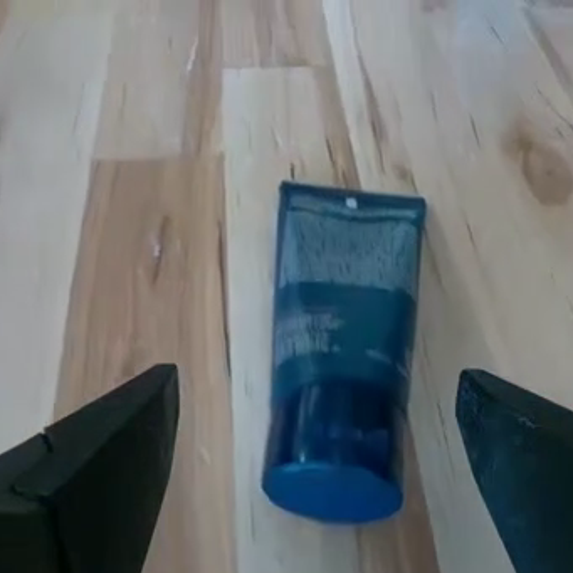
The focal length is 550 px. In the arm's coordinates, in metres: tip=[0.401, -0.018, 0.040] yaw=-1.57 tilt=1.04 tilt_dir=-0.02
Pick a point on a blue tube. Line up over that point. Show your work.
Blue tube: pixel (340, 370)
Going straight down, the gripper lands at: (322, 402)
Offset right in the image ≈ 0.004 m
Offset up in the image ≈ 0.007 m
Image right, in the arm's axes = (cos(yaw), sin(yaw)) = (cos(-1.57), sin(-1.57)) = (0.001, -1.000)
Image up, in the arm's axes = (-sin(yaw), cos(yaw)) = (1.000, 0.001)
Move = offset right * image right + offset up * image up = 0.004 * (0.001, -1.000) + 0.007 * (1.000, 0.001) = (0.007, -0.004) m
Target = tip + move = (0.401, -0.018) + (0.007, -0.004) = (0.408, -0.022) m
Distance to move = sqrt(0.007^2 + (-0.004)^2) = 0.008 m
Already lined up (within 0.02 m)? 0.008 < 0.02, so yes
